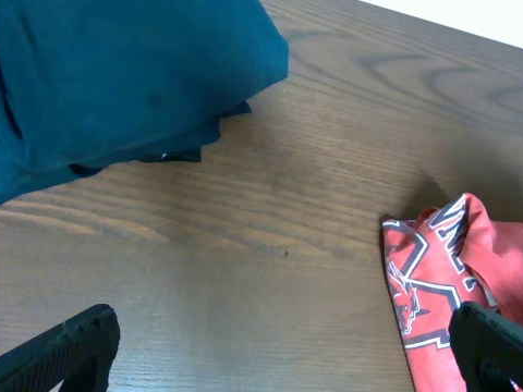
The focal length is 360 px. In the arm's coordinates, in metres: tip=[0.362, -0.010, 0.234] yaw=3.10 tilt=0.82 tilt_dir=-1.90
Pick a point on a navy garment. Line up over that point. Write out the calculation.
Navy garment: pixel (85, 85)
Going straight down, the gripper lands at: (205, 314)
Gap right in the image ≈ -0.099 m
Gap up in the image ≈ 0.145 m
Image right, in the arm's axes = (cos(yaw), sin(yaw)) = (cos(3.10), sin(3.10)) = (-0.999, 0.042)
Image up, in the arm's axes = (-sin(yaw), cos(yaw)) = (-0.042, -0.999)
Move = gap right × image right + gap up × image up = -0.099 × (-0.999, 0.042) + 0.145 × (-0.042, -0.999) = (0.093, -0.149) m
Target = tip + move = (0.362, -0.010) + (0.093, -0.149) = (0.455, -0.159) m
Length of the move = √(0.093² + (-0.149)²) = 0.176 m
Lined up before moving (within 0.02 m)? 0.176 ≥ 0.02, so no
